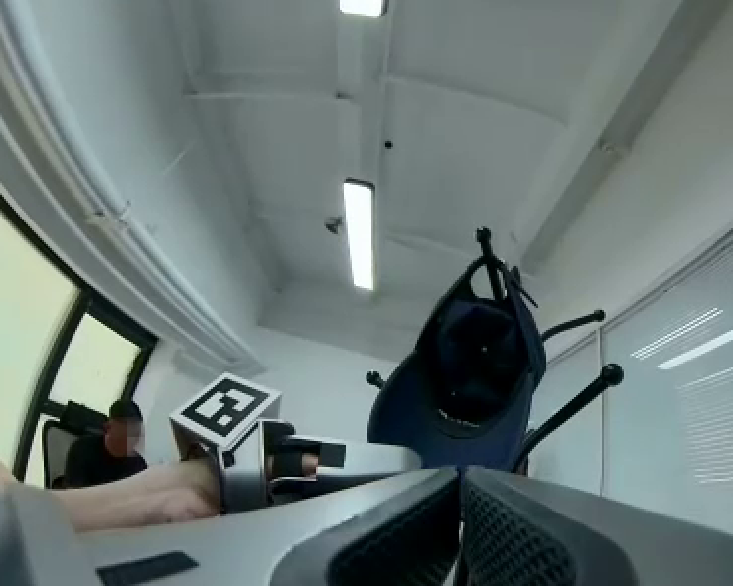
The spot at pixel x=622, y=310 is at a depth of 46.6 in.
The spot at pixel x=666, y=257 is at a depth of 37.7 in.
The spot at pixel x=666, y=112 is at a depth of 40.8 in.
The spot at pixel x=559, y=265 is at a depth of 85.5 in.
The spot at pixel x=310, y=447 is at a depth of 7.8 in.
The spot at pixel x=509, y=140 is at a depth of 67.8 in.
